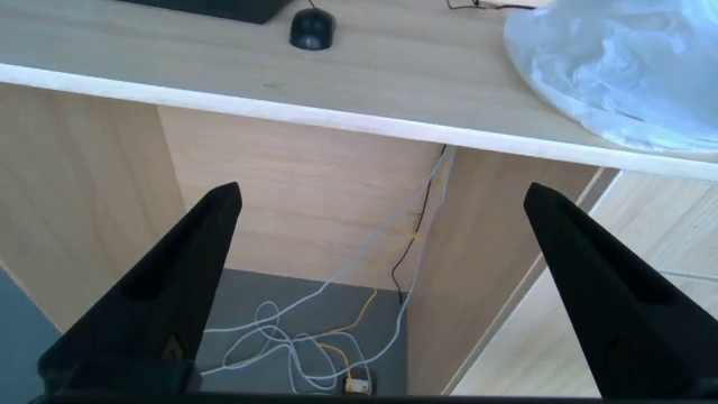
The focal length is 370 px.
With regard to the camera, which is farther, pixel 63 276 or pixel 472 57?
pixel 63 276

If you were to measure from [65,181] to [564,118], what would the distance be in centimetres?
75.4

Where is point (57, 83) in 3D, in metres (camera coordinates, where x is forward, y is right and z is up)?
(0.310, -0.258, 0.108)

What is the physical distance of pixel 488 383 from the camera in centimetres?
69.6

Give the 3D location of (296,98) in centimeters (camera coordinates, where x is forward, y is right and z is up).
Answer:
(31.9, -5.5, 9.7)

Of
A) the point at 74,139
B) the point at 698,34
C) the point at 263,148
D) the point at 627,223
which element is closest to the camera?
the point at 698,34

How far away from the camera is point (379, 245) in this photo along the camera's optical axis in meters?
1.142

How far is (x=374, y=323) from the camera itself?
1.211 m

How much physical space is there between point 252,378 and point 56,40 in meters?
0.986

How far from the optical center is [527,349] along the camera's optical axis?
1.956 ft

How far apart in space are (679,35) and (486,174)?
38.9 cm

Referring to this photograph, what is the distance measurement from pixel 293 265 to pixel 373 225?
33.9 centimetres

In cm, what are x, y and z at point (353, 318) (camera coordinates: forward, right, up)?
(121.9, -2.1, -35.7)

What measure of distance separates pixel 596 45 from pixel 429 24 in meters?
0.265

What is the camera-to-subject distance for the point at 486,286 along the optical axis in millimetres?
615

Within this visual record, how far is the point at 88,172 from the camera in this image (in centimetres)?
66.8

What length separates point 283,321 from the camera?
1.192 m

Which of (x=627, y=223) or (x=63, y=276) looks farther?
(x=63, y=276)

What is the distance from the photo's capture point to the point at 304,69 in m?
0.372

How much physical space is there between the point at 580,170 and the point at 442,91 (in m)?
0.174

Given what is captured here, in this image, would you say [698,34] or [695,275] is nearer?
[698,34]

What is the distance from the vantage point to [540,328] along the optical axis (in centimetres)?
54.3

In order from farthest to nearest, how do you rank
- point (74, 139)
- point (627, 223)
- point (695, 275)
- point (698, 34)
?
1. point (74, 139)
2. point (695, 275)
3. point (627, 223)
4. point (698, 34)
